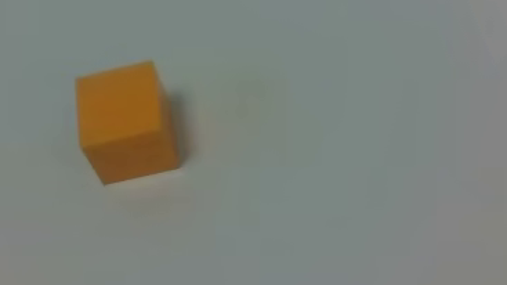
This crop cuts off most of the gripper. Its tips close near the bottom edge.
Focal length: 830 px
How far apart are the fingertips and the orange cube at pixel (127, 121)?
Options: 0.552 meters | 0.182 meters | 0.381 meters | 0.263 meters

0.263 meters

